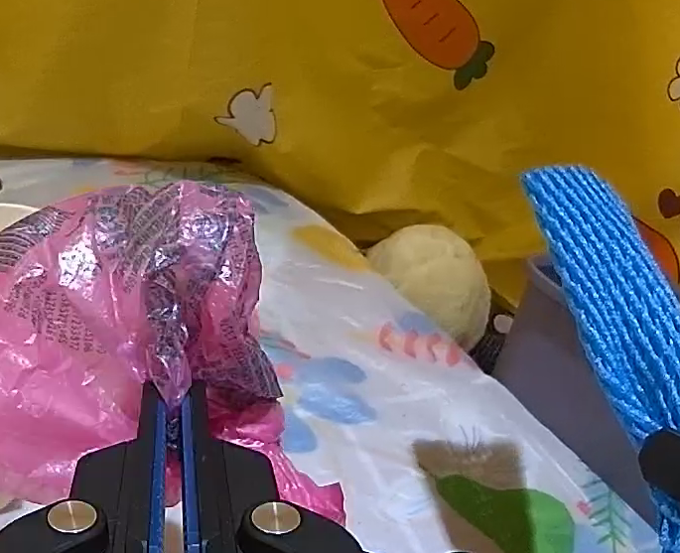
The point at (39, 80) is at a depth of 42.9 cm.
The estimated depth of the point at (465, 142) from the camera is 70.9 cm.
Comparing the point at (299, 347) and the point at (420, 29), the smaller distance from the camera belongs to the point at (299, 347).
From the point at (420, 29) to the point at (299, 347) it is 40.0 cm.
